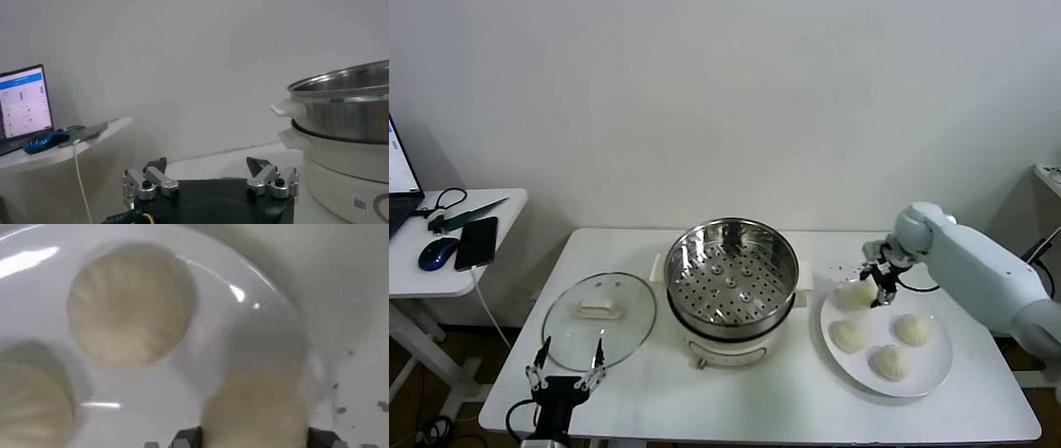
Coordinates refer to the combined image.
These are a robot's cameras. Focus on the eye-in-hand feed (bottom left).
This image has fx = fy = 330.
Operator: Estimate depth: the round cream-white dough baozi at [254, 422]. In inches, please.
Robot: roughly 9 in
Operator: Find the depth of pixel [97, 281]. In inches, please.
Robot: roughly 9 in
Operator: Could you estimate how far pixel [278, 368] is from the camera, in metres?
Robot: roughly 0.26 m
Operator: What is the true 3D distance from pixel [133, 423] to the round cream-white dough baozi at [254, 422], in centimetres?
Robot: roughly 10 cm
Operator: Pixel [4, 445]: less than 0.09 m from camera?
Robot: no
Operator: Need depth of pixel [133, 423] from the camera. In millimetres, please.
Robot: roughly 265 mm
